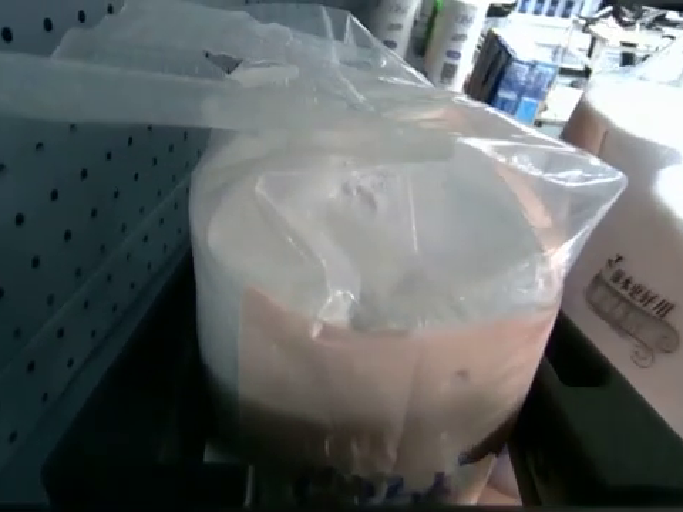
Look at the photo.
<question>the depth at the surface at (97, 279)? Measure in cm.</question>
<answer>Roughly 26.6 cm.</answer>
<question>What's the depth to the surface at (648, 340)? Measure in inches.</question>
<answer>Estimated at 4.6 in.</answer>
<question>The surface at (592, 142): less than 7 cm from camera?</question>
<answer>No</answer>
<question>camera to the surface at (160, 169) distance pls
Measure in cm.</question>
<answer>32.0 cm or so.</answer>
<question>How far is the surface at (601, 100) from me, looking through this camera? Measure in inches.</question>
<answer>It's roughly 6.6 in from the lens.</answer>
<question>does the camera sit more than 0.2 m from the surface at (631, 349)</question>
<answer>No</answer>
